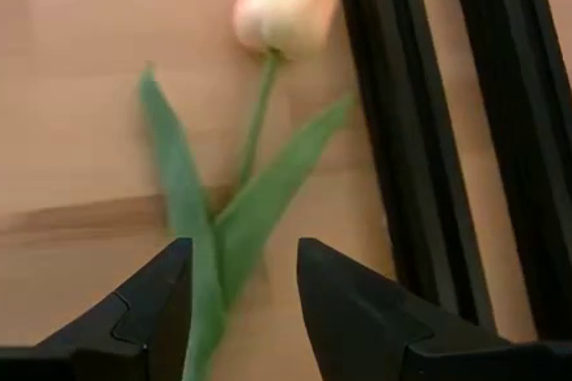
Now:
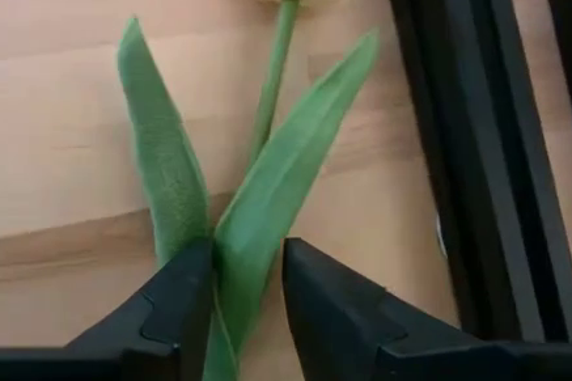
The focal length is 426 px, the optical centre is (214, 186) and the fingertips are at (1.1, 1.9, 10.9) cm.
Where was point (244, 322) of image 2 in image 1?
[235, 289]
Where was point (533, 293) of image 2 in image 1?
[450, 275]
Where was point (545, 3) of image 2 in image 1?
[467, 61]
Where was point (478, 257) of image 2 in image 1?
[413, 246]
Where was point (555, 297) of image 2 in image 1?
[468, 280]
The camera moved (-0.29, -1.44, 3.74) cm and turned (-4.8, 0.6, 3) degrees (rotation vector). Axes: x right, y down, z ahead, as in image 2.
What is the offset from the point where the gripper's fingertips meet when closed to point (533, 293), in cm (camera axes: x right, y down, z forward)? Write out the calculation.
In image 1: (450, 275)
Lens distortion: small
With the camera's turn undone = (450, 275) rotated by (4.8, -0.6, -3) degrees = (445, 226)
Shift in x = 445 − 533 = -88 px
Pixels from centre = 445 − 214 = 231 px
Depth = (focal length × move right − pixels from centre × move ahead) / shift = (426 × (-0.29) − 231 × 3.74) / (-88) = (-123.54 − 863.94) / (-88) = -987.48 / (-88) = 11.2 cm
Right of the camera = (x − centre x) × depth / focal length = (533 − 214) × 11.2 / 426 = 8.4 cm
Down from the camera = (y − centre y) × depth / focal length = (293 − 186) × 11.2 / 426 = 2.8 cm
From the fingertips = (right, down, depth) − fingertips = (8.4, 2.8, 11.2) − (1.1, 1.9, 10.9) = (7.3, 0.9, 0.3) cm
Between the fingers? no
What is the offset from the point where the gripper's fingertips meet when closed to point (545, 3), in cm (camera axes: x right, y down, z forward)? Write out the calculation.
In image 1: (467, 61)
Lens distortion: small
With the camera's turn undone = (467, 61) rotated by (4.8, -0.6, -3) degrees = (461, 9)
Shift in x = 461 − 545 = -84 px
Pixels from centre = 461 − 214 = 247 px
Depth = (focal length × move right − pixels from centre × move ahead) / shift = (426 × (-0.29) − 247 × 3.74) / (-84) = (-123.54 − 923.78) / (-84) = -1047.32 / (-84) = 12.5 cm
Right of the camera ≈ 9.9 cm
Down from the camera ≈ -5.5 cm
From the fingertips = (right, down, depth) − fingertips = (9.9, -5.5, 12.5) − (1.1, 1.9, 10.9) = (8.8, -7.4, 1.6) cm
Between the fingers? no
